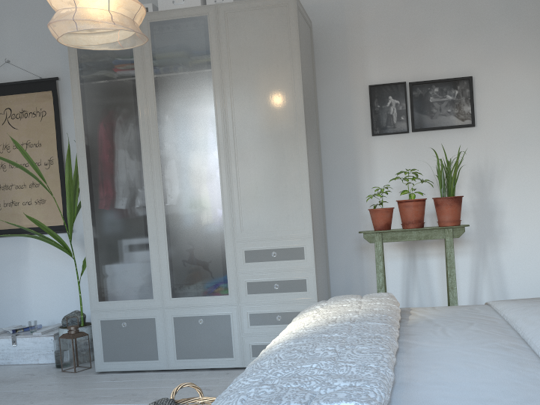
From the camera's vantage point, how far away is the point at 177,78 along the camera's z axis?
6.93 m

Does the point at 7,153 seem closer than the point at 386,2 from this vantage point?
No

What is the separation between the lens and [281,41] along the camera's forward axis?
3910 millimetres

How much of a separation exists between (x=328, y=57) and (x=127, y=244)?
324cm

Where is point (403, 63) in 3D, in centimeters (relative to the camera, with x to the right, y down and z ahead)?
(90, -94, 449)

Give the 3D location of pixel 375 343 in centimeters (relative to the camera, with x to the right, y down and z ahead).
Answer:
(26, 35, 161)

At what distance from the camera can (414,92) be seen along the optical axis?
446cm

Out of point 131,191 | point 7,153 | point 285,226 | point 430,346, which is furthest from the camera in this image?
point 131,191

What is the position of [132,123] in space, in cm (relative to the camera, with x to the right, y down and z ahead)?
(-142, -82, 703)

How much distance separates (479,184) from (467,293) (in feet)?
2.43

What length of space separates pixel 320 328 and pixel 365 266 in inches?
108

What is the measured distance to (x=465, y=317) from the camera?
7.15 ft

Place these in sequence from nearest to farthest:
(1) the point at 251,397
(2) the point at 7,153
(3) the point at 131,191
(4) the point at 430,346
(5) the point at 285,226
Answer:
(1) the point at 251,397 → (4) the point at 430,346 → (5) the point at 285,226 → (2) the point at 7,153 → (3) the point at 131,191

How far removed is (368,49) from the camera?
454cm

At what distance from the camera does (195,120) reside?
6808mm

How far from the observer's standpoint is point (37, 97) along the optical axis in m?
5.02

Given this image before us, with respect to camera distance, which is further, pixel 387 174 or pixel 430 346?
pixel 387 174

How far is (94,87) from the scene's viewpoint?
24.1 feet

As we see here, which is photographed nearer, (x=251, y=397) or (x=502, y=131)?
(x=251, y=397)

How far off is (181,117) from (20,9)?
6.99 feet

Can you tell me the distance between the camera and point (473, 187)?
14.4 ft

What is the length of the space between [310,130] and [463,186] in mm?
1137

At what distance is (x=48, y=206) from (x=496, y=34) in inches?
134
